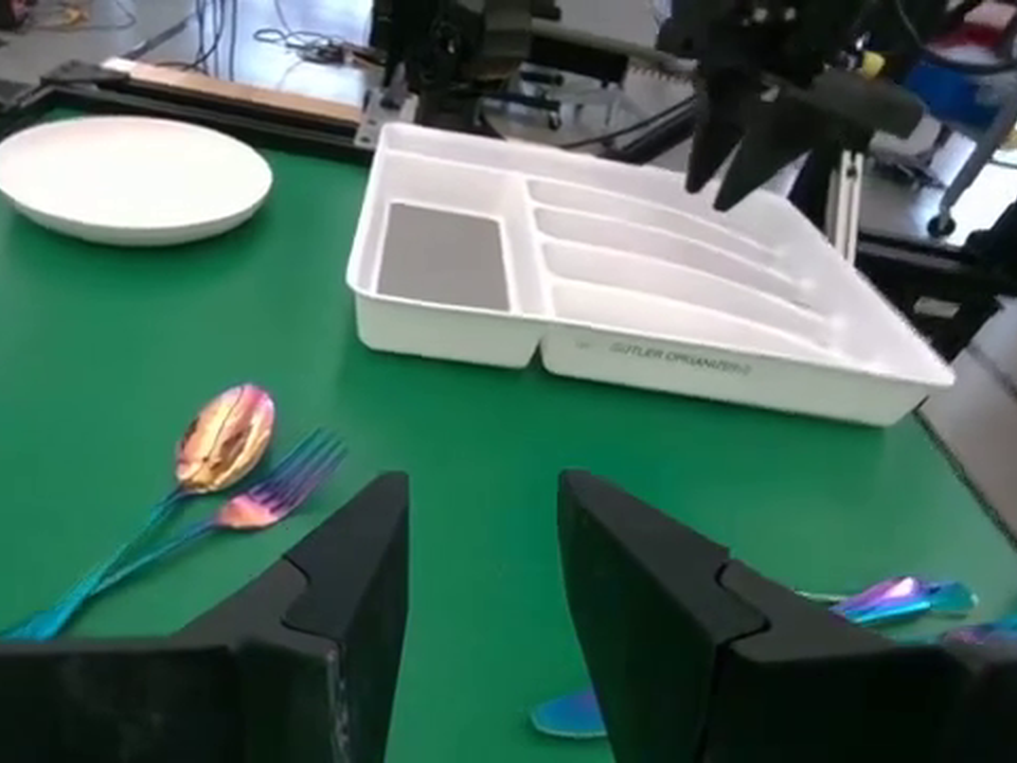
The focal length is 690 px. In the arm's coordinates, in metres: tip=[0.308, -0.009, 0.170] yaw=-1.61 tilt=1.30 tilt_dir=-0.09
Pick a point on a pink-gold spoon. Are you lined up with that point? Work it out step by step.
Pink-gold spoon: at (223, 435)
Where the gripper would land if it went straight down: below the image
Error right in the image ≈ -0.084 m
Error up in the image ≈ 0.179 m
Image right, in the arm's axes = (cos(yaw), sin(yaw)) = (cos(-1.61), sin(-1.61)) = (-0.039, -0.999)
Image up, in the arm's axes = (-sin(yaw), cos(yaw)) = (0.999, -0.039)
Move = error right × image right + error up × image up = -0.084 × (-0.039, -0.999) + 0.179 × (0.999, -0.039) = (0.182, 0.077) m
Target = tip + move = (0.308, -0.009) + (0.182, 0.077) = (0.490, 0.068) m
Distance to move = √(0.182² + 0.077²) = 0.198 m
Lined up (within 0.02 m)? 0.198 ≥ 0.02, so no
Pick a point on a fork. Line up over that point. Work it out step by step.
Fork: at (274, 486)
Where the gripper would land if it went straight down: below the image
Error right in the image ≈ -0.057 m
Error up in the image ≈ 0.168 m
Image right, in the arm's axes = (cos(yaw), sin(yaw)) = (cos(-1.61), sin(-1.61)) = (-0.039, -0.999)
Image up, in the arm's axes = (-sin(yaw), cos(yaw)) = (0.999, -0.039)
Move = error right × image right + error up × image up = -0.057 × (-0.039, -0.999) + 0.168 × (0.999, -0.039) = (0.170, 0.050) m
Target = tip + move = (0.308, -0.009) + (0.170, 0.050) = (0.478, 0.041) m
Distance to move = √(0.170² + 0.050²) = 0.177 m
Lined up to begin with (within 0.02 m)? 0.177 ≥ 0.02, so no
